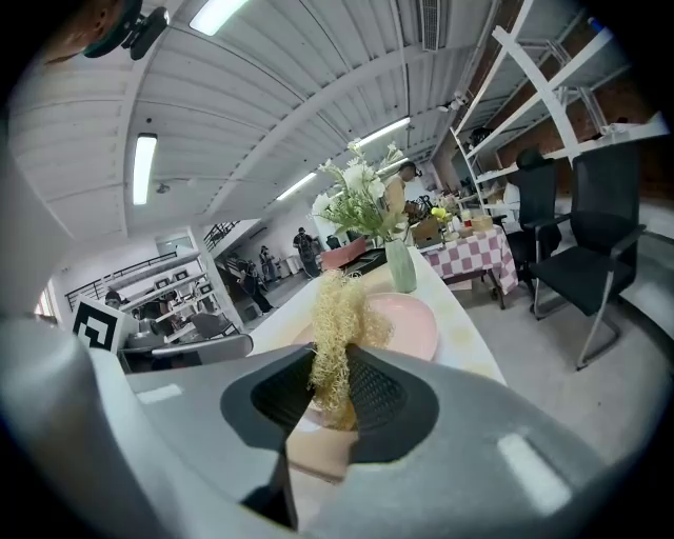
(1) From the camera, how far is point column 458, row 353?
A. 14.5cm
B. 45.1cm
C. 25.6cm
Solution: A.
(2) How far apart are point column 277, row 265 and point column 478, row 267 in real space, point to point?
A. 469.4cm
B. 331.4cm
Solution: A.
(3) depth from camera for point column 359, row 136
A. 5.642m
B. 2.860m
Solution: B.
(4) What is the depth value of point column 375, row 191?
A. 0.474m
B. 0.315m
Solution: B.
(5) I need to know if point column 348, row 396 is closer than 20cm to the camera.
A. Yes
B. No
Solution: A.
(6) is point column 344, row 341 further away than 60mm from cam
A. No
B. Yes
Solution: B.
